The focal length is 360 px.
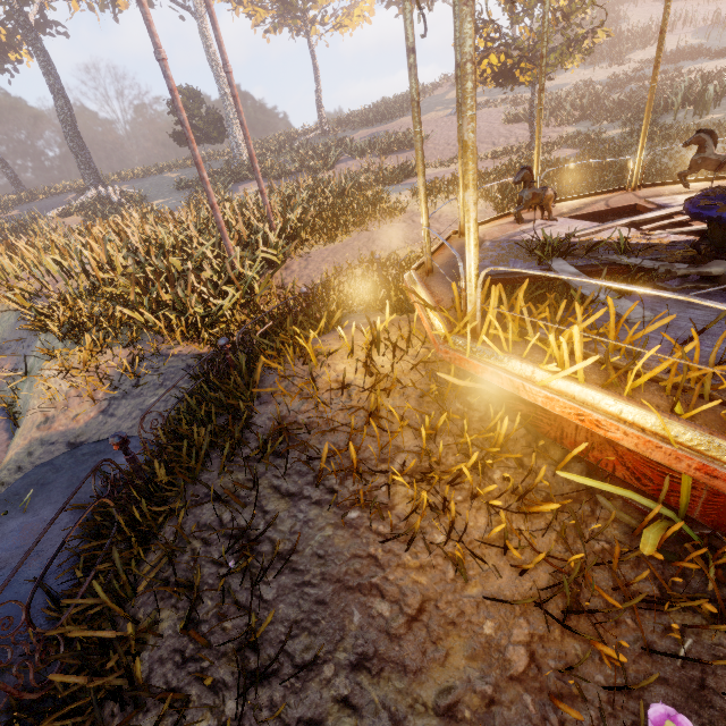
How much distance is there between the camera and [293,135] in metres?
38.8

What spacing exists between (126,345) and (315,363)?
5.01 m

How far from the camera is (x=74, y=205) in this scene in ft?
96.3

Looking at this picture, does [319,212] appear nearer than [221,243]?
No

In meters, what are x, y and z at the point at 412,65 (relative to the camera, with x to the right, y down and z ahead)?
(0.51, -3.11, 3.79)

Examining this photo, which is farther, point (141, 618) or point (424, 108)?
point (424, 108)

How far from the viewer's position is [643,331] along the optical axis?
2.54m

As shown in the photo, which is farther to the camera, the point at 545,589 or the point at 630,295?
the point at 630,295

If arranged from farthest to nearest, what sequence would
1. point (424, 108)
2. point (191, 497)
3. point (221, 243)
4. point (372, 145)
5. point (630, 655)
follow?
point (424, 108) > point (372, 145) > point (221, 243) > point (191, 497) > point (630, 655)

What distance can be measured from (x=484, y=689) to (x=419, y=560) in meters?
0.79

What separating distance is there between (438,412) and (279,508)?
1.68 metres

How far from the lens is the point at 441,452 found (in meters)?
3.25

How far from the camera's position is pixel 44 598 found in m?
3.77

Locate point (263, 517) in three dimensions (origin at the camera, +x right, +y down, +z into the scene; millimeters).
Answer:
(-828, 1292, 3029)

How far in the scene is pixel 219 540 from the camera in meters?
2.87

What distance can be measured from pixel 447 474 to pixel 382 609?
114 cm

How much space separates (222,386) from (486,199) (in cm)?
994

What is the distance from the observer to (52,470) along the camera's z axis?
562 centimetres

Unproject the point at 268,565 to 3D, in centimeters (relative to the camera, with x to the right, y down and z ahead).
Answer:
(-67, 143, 257)

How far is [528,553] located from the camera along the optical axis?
8.50ft

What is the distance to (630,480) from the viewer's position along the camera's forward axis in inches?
105

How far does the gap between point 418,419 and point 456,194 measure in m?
9.45

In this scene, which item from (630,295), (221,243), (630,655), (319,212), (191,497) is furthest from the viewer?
(319,212)
